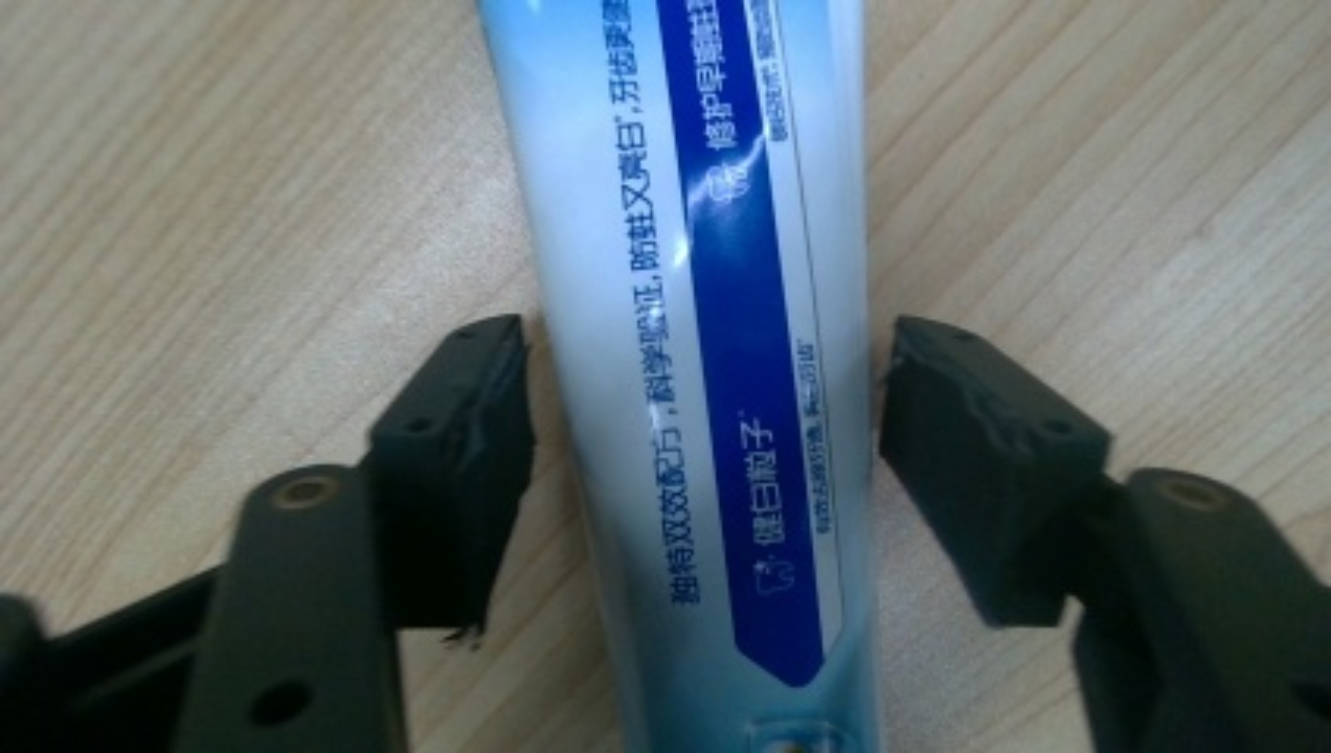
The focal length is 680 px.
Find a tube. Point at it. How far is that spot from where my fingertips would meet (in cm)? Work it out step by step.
Where the fingertips would meet: pixel (727, 415), depth ≈ 11.2 cm
Tube: pixel (682, 101), depth ≈ 7.8 cm
Ahead = object depth - fingertip depth = 7.8 - 11.2 = -3.4 cm
Right of the fingertips ≈ -0.8 cm
Down from the fingertips ≈ -3.8 cm
Straight-line distance = √(ahead² + right² + down²) = √((-3.4)² + (-0.8)² + (-3.8)²) = 5.2 cm
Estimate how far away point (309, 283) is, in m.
0.11
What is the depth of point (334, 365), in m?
0.11
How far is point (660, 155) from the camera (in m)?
0.08
